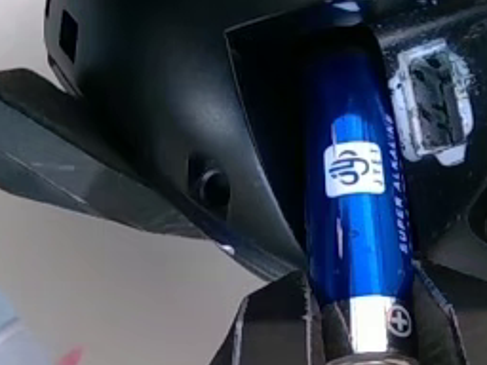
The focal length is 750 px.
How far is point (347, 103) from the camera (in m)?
0.109
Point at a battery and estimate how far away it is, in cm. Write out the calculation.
Location: (356, 217)
Edge pixels: (308, 219), (408, 215)
Size in the image = sqrt((408 - 308)^2 + (219 - 215)^2) = 100 px
Physical size: about 1.4 cm
Distance = focal length * physical size / size in the image = 750 * 1.4 / 100 = 10.5 cm
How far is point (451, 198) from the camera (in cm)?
10.6
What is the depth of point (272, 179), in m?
0.109
